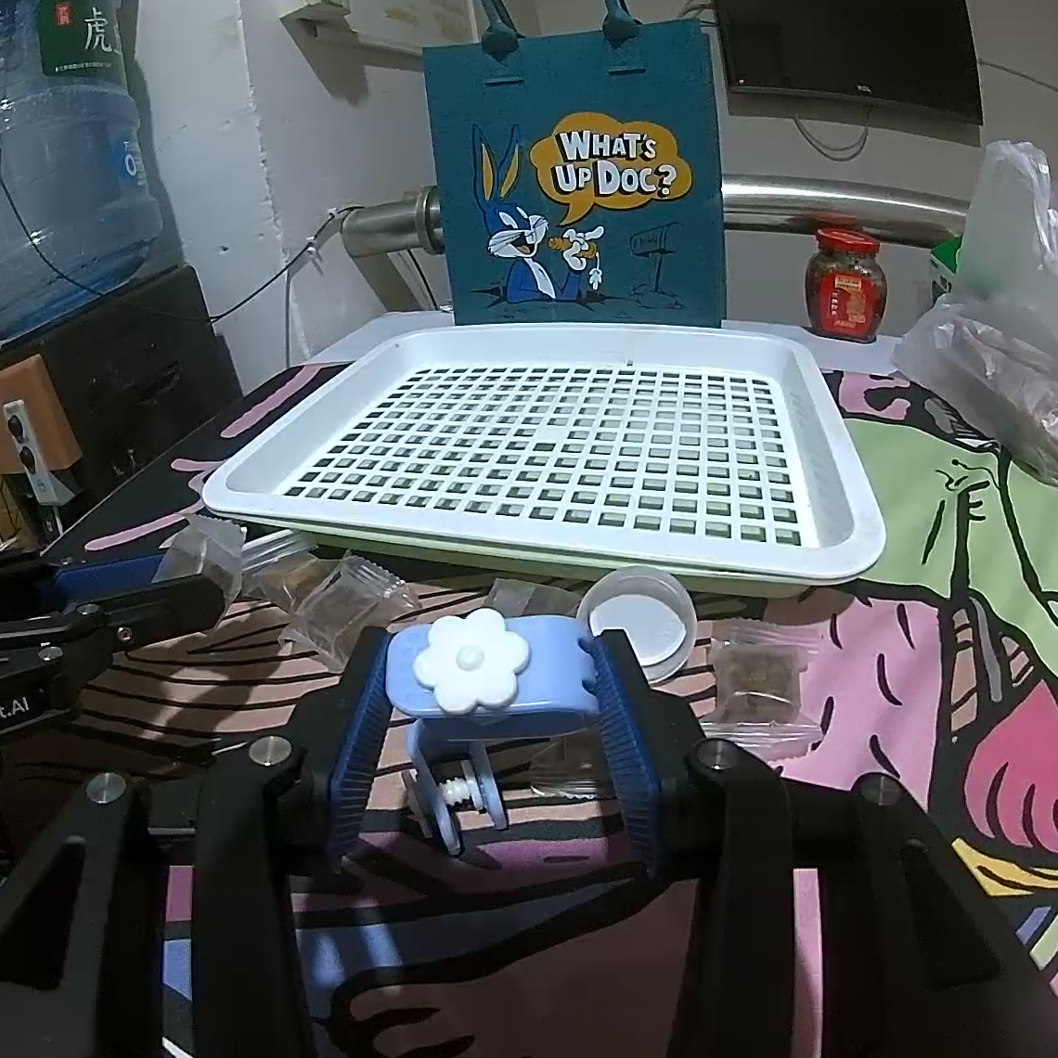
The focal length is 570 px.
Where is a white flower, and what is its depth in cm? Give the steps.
Location: (472, 662)
Opposite edges: (435, 698), (507, 629)
Size in the image = √((507 - 435)² + (698 - 629)²) = 100 px
Real size ≈ 1.9 cm
Distance = focal length × real size / size in the image = 570 × 1.9 / 100 = 10.8 cm
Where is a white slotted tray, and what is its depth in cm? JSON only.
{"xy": [632, 445], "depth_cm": 29.9}
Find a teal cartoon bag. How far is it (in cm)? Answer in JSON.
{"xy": [575, 151], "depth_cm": 43.1}
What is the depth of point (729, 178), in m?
0.473
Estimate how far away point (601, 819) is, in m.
0.144
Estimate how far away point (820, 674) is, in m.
0.170
